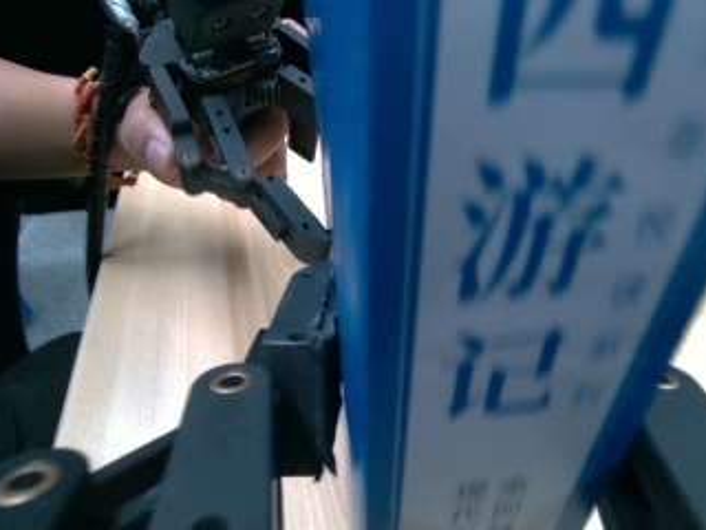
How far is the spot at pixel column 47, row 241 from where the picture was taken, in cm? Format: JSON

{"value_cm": 162.2}

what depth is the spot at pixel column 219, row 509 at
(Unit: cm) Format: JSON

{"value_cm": 5.1}

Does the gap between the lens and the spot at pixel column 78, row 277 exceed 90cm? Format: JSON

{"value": true}

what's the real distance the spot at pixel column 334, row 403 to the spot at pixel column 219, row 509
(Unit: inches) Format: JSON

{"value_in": 1.2}

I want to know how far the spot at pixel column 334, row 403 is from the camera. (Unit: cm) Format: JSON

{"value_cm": 8.0}

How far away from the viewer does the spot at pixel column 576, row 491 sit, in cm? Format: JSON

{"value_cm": 6.3}

